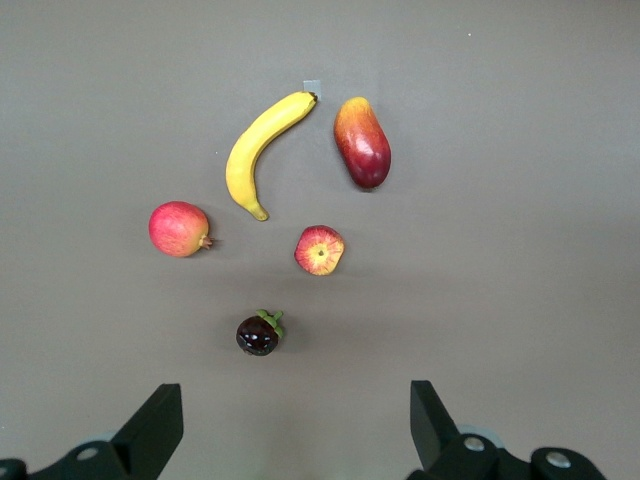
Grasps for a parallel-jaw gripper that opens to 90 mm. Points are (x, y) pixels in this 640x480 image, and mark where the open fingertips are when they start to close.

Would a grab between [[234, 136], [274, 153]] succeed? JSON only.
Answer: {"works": true}

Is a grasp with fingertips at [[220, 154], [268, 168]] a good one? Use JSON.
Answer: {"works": true}

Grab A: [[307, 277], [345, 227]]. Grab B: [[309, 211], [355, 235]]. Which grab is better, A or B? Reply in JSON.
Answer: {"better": "A", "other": "slips"}

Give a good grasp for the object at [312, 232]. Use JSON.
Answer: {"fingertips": [[288, 244], [349, 251]]}

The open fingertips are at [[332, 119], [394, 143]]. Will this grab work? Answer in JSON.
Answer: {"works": true}

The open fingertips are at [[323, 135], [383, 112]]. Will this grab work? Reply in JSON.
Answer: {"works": true}

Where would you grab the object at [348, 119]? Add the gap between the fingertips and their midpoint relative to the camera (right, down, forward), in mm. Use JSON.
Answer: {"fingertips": [[333, 156], [391, 132]], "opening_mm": 85, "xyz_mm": [54, -137, 531]}

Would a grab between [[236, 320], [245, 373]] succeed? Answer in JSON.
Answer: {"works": false, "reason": "slips"}

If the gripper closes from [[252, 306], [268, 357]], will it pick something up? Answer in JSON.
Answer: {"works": true}

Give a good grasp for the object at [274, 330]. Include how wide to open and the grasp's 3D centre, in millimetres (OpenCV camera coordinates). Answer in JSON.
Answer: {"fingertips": [[234, 320], [286, 341]], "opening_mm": 83, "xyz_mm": [-94, 131, 581]}

